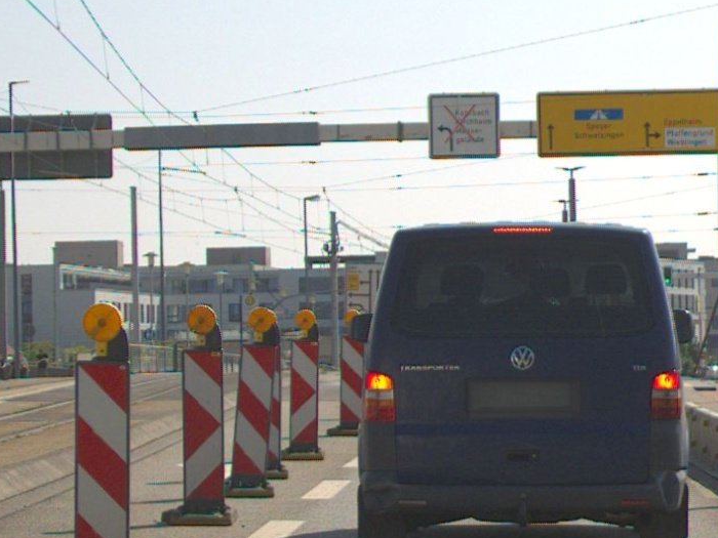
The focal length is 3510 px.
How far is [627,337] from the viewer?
19.0 metres

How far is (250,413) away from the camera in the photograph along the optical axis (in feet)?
79.5

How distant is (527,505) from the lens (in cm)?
1898

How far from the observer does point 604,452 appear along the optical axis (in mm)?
18982

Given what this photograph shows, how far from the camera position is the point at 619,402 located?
748 inches

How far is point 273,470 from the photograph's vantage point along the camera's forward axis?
27932mm

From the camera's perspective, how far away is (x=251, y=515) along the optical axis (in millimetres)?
24066

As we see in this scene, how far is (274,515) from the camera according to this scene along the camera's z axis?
82.2 ft

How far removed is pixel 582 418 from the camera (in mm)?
18830
